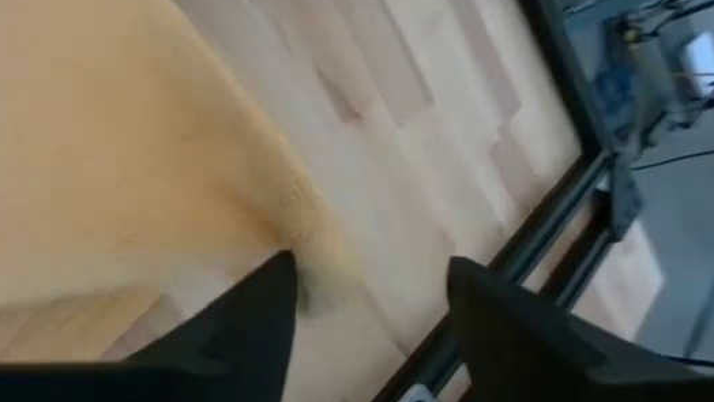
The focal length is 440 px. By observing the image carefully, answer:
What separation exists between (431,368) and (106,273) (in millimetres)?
194

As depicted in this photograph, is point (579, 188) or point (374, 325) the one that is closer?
point (374, 325)

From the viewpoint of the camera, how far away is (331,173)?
0.264 m

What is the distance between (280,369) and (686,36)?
3.115 meters

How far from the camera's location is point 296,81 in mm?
254

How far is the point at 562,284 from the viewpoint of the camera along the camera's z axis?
35.5 cm

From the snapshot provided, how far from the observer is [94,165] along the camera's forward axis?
0.175 m

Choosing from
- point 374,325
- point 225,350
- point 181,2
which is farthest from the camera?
point 374,325

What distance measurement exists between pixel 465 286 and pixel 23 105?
176mm

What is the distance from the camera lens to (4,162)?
0.521 ft

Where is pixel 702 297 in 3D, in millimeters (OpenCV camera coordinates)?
(1862, 522, 2464)

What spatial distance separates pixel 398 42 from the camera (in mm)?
299

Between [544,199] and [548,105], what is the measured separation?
0.275ft

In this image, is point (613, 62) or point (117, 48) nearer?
point (117, 48)

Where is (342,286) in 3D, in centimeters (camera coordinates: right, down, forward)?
(-0.9, 5.1, 26.2)

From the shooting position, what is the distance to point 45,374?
33mm

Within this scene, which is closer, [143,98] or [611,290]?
[143,98]

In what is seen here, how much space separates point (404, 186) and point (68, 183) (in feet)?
0.628

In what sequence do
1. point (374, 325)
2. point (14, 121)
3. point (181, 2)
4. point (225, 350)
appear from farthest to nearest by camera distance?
point (374, 325)
point (181, 2)
point (14, 121)
point (225, 350)

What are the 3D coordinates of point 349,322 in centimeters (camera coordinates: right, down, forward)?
(-0.5, 7.2, 26.5)

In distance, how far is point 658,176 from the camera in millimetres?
2281

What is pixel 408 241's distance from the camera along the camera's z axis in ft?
0.963

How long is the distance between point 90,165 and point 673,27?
9.894 feet
